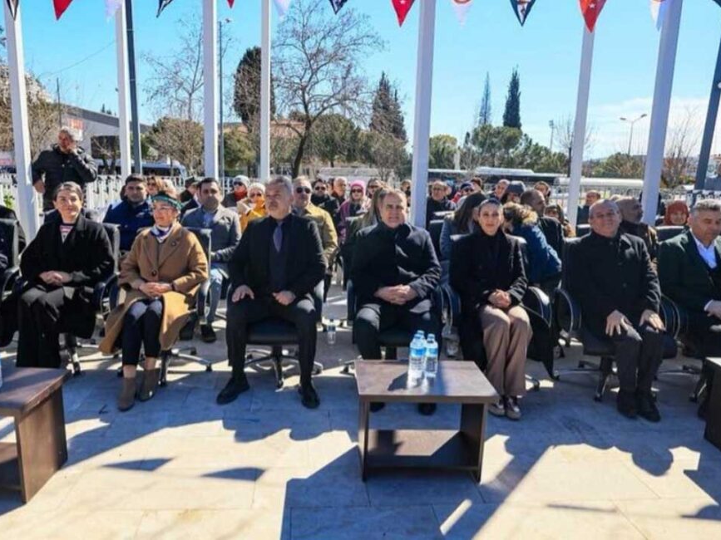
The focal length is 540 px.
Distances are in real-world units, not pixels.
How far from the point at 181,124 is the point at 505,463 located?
57.0 ft

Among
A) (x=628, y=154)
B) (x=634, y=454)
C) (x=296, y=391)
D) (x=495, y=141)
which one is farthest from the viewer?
(x=495, y=141)

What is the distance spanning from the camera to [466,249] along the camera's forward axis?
3687 mm

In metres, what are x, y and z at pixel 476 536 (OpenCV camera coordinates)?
(0.47, 1.07, 2.19)

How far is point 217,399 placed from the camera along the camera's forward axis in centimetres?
338

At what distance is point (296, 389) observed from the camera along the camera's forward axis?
362 centimetres

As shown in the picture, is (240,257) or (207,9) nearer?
(240,257)

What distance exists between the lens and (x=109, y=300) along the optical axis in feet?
12.1

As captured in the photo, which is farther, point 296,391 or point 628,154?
point 628,154

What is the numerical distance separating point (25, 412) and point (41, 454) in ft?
1.12

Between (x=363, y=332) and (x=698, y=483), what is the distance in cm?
186

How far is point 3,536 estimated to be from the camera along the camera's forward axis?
6.69 ft

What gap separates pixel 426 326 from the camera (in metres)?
3.48

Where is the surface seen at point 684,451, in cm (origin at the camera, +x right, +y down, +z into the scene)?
(175, 98, 301)

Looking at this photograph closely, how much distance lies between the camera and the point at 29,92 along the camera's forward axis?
1834 cm

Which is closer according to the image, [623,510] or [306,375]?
[623,510]

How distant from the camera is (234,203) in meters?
6.50

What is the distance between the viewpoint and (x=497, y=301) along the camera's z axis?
3.52 metres

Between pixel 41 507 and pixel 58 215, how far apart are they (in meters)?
2.22

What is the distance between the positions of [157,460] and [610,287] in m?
3.00

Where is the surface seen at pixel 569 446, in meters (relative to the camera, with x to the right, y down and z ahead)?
(1.13, 0.96, 3.00)

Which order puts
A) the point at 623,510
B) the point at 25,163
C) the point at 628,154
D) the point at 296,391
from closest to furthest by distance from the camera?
the point at 623,510
the point at 296,391
the point at 25,163
the point at 628,154

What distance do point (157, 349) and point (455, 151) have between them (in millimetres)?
38579
